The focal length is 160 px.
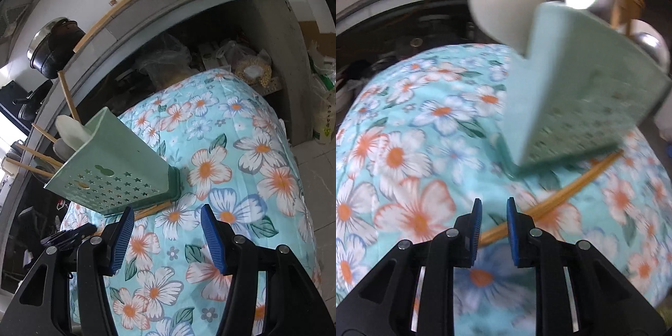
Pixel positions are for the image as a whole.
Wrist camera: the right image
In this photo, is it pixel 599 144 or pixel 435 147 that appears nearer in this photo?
pixel 435 147

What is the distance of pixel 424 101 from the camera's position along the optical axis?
0.17m

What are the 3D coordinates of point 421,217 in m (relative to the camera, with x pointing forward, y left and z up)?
(0.104, 0.062, -0.037)

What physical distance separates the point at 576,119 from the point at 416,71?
25.6cm

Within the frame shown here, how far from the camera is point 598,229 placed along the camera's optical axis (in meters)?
0.12

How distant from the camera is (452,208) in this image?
4.45 inches

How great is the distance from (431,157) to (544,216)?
0.361 ft

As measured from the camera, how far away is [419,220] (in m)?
0.10

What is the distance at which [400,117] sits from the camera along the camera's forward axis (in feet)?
0.48

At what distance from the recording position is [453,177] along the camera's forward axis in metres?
0.13

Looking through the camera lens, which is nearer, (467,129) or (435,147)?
(435,147)

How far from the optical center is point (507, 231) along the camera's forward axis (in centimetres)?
11.5

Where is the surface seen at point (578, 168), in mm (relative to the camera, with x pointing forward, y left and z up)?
(159, -80, -1)

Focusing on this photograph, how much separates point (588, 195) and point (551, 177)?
0.04 meters

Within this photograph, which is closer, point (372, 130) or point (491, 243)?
point (491, 243)

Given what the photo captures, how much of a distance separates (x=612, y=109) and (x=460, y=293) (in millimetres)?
180

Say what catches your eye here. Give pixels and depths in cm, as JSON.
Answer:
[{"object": "flowered tabletop", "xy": [396, 155], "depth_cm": 11.9}, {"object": "green utensil holder", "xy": [572, 98], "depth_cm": 7.9}, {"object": "chopsticks", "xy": [559, 199], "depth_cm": 13.5}]

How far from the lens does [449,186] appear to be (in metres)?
0.12
